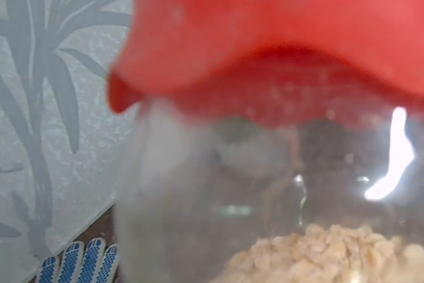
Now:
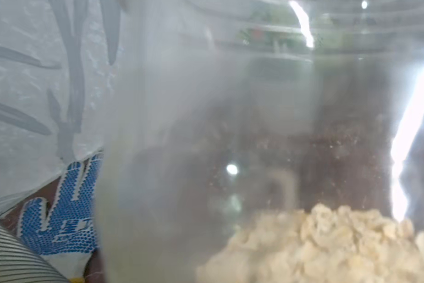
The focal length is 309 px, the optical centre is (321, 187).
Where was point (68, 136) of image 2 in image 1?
[40, 232]
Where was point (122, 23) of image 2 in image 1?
[80, 111]
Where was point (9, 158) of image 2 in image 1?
out of view
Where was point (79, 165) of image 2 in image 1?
[54, 260]
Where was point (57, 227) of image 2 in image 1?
out of view
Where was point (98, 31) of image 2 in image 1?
[57, 124]
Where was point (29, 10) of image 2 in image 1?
out of view
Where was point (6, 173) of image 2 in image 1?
out of view
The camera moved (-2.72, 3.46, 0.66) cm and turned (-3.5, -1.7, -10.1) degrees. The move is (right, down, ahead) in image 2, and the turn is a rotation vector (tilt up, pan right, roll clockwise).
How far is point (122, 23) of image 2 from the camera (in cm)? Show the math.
In image 1: (80, 111)
Lens distortion: small, but non-square pixels can throw off triangulation
Depth by eye ≈ 48.8 cm
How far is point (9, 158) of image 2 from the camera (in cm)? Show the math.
In image 1: out of view, so can't triangulate
Depth by eye ≈ 44.3 cm
